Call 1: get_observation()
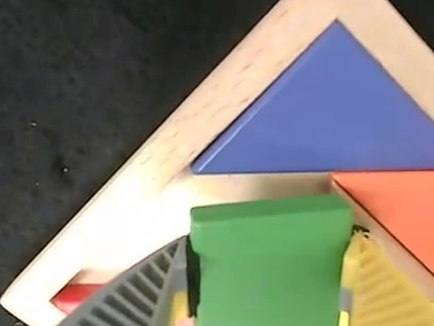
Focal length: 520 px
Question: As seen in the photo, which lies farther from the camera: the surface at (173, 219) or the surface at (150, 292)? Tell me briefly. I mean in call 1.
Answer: The surface at (173, 219), I'd say.

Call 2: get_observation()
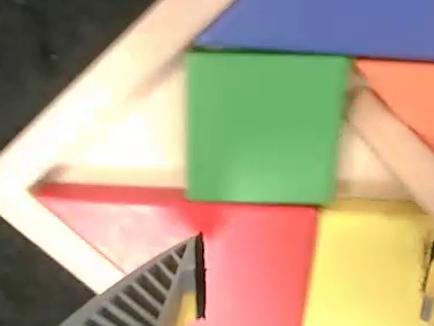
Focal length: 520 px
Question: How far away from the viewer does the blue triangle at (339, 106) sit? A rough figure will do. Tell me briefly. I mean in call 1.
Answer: Approximately 12 cm.

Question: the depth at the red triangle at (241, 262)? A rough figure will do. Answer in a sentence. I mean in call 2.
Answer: That's 13 cm.

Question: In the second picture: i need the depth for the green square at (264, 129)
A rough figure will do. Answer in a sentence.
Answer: It's roughly 11 cm from the lens.

